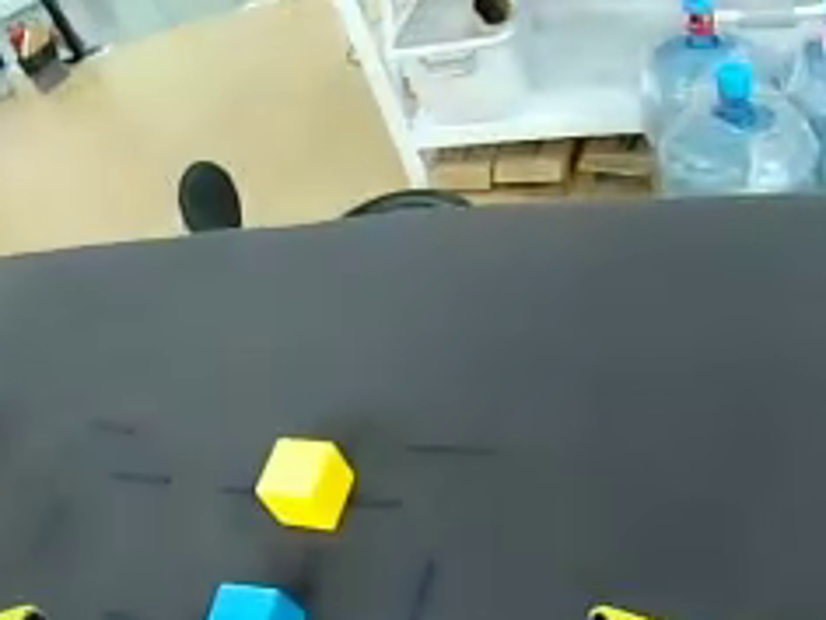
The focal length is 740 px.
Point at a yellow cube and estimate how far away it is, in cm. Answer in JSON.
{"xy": [306, 481], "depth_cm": 32.7}
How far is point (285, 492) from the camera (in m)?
0.327
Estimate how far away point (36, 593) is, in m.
0.381
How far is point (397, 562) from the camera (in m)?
0.315
